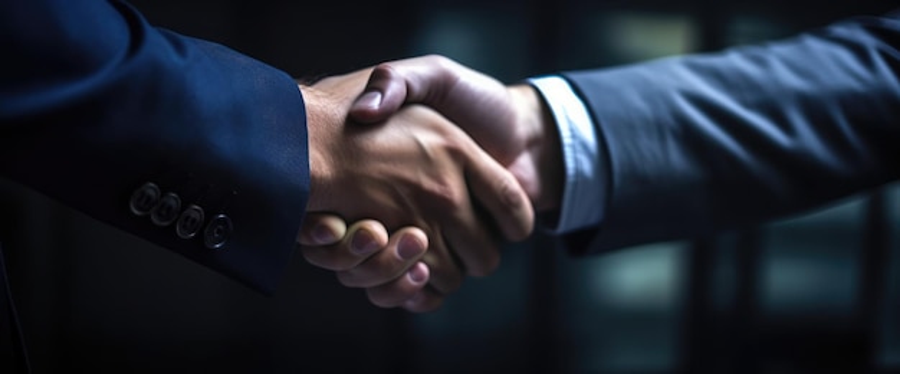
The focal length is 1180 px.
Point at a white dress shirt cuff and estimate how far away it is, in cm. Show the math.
Location: (575, 157)
Endpoints: (559, 76), (587, 226)
Apparent size = √((587 − 559)² + (226 − 76)²) = 153 px
True size ≈ 9.5 cm
Depth = focal length × true size ÷ apparent size = 1180 × 9.5 ÷ 153 = 73.3 cm
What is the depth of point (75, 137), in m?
0.529
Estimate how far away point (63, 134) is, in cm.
52.7
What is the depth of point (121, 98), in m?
0.541
